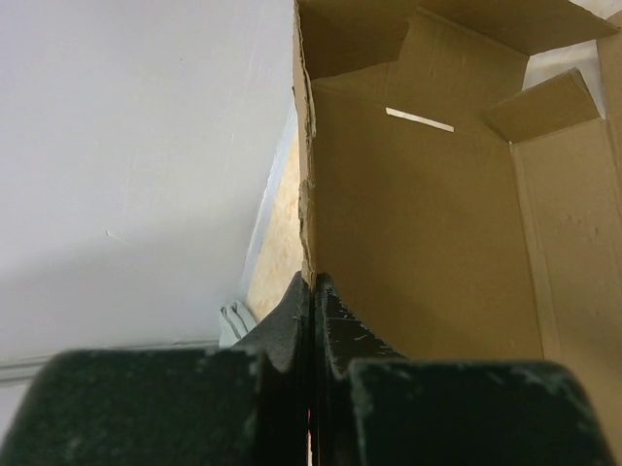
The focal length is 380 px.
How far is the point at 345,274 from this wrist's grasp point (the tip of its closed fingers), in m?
0.05

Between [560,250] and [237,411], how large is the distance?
10.49 inches

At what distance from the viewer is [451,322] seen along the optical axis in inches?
8.56

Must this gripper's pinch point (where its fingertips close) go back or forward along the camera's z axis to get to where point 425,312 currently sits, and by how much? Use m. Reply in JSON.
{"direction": "forward", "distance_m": 0.062}

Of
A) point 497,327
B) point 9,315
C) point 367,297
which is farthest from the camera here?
point 9,315

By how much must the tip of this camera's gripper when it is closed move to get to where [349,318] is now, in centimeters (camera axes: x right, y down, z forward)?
(0.8, 0.3, -5.1)

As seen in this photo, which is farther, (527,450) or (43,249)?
(43,249)

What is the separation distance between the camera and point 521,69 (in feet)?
0.85

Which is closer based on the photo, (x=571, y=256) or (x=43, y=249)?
(x=571, y=256)

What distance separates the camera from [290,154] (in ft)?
2.06

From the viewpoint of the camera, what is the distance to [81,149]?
1.737 feet

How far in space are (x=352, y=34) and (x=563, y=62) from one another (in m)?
0.17

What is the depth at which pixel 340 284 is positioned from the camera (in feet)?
0.64

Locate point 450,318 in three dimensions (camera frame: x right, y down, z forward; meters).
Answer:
(0.077, 0.049, 0.217)

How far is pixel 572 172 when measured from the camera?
23.8cm

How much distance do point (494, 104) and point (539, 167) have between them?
0.05 metres

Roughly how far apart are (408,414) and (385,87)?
218 mm

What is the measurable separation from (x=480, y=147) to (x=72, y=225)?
58.5 centimetres

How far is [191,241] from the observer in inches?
26.94

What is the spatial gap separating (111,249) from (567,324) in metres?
0.63

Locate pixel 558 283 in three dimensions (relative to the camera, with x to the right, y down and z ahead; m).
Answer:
(0.156, 0.032, 0.242)

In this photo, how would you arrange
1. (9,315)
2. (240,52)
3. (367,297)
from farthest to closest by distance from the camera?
(9,315), (240,52), (367,297)

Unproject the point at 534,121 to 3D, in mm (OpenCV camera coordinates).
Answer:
(142, -73, 246)

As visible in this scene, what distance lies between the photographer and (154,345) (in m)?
0.76

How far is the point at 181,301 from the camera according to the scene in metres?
0.74

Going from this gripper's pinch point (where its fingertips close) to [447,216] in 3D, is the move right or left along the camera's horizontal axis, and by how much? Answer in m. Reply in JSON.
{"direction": "right", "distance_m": 0.078}

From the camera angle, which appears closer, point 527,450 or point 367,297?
point 527,450
